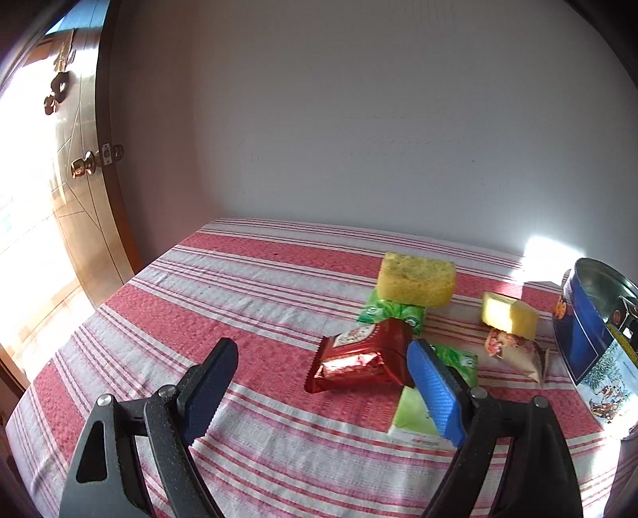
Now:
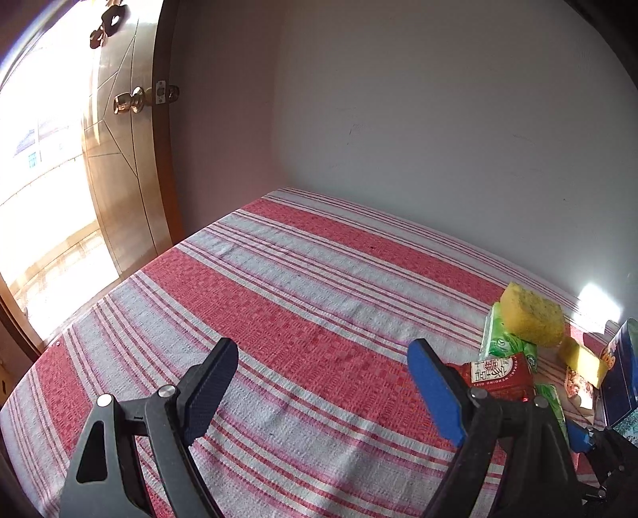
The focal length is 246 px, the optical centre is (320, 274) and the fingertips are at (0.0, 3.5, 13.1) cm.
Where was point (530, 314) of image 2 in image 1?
[398, 277]
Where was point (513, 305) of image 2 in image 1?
[383, 273]
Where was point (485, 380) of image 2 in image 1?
[343, 345]
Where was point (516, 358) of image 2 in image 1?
[383, 321]
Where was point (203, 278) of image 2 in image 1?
[144, 301]
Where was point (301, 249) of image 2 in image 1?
[216, 267]
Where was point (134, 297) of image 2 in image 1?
[99, 322]
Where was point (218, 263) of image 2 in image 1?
[155, 289]
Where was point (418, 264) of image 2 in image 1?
[316, 259]
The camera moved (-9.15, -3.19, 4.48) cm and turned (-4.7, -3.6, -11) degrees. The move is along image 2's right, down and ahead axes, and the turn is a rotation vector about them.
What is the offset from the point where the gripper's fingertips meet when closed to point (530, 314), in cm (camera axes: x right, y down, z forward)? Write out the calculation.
Match in image 1: (398, 277)
Lens distortion: too large to triangulate
Depth by eye ~ 13.7 cm
Right of the camera ~ 16.3 cm
Down from the camera ~ 3.2 cm
From the fingertips = (right, down, depth) - fingertips = (16.3, 3.2, 13.7) - (0.0, 3.5, 13.1) = (16.3, -0.3, 0.6) cm
Between the fingers? no
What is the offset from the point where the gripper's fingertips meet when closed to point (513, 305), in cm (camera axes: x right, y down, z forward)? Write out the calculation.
Match in image 1: (383, 273)
Lens distortion: too large to triangulate
Depth by eye ~ 14.9 cm
Right of the camera ~ 15.3 cm
Down from the camera ~ 2.5 cm
From the fingertips = (right, down, depth) - fingertips = (15.3, 2.5, 14.9) - (0.0, 3.5, 13.1) = (15.3, -1.0, 1.8) cm
Between the fingers? no
